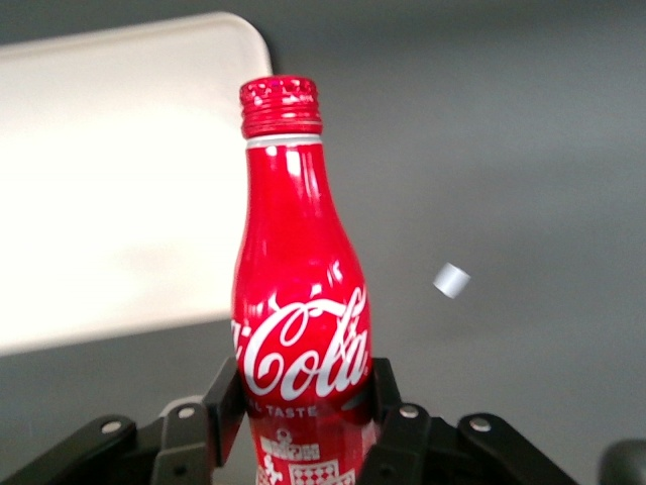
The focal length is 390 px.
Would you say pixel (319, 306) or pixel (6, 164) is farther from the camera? pixel (6, 164)
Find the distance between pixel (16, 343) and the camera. 38.8 cm
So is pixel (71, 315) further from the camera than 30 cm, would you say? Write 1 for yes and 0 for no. 1
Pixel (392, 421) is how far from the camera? 10.2 cm
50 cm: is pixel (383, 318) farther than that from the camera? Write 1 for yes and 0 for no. 0
